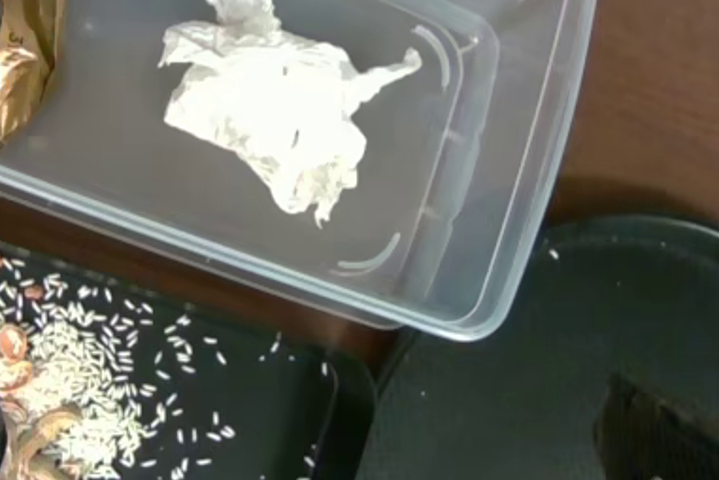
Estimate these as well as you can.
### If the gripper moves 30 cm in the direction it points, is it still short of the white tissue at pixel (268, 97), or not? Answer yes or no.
no

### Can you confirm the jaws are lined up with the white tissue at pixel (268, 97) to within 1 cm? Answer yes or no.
no

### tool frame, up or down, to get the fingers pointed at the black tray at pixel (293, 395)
down

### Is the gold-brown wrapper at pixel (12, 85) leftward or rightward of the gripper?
left

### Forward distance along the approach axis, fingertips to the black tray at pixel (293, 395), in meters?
roughly 0.175 m

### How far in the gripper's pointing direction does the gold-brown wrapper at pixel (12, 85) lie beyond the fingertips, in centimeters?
roughly 21.0 cm

